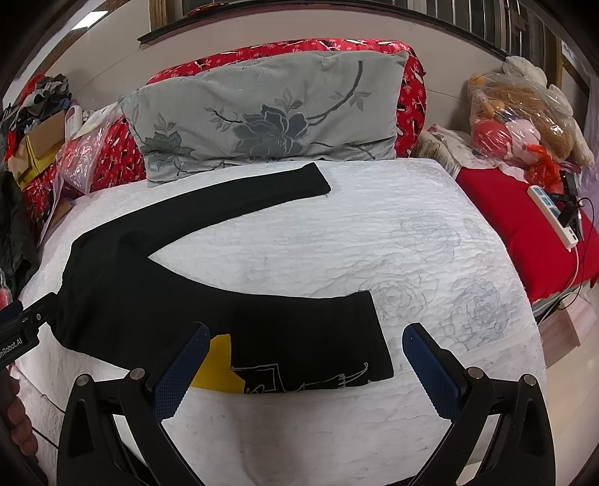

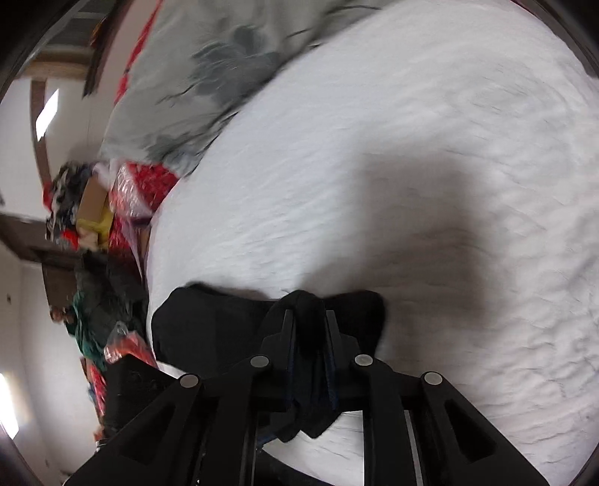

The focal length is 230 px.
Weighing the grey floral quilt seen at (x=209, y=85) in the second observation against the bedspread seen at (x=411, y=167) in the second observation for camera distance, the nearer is the bedspread.
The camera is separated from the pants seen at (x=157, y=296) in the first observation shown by 24.5 centimetres.
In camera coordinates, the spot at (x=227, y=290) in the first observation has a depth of 25.6 centimetres.
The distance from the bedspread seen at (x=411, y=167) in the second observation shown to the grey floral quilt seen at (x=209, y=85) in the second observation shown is 35.1 centimetres.
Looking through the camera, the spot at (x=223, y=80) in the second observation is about 27.6 centimetres away.
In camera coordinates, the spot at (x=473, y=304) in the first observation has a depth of 23.1 centimetres.
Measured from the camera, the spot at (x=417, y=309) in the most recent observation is 12.5 centimetres away.
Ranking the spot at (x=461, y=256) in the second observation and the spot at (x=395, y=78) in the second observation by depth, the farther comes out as the spot at (x=395, y=78) in the second observation.
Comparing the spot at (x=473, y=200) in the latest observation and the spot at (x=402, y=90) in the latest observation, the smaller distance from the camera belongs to the spot at (x=473, y=200) in the latest observation.
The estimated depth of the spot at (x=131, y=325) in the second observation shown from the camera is 63.1 centimetres.
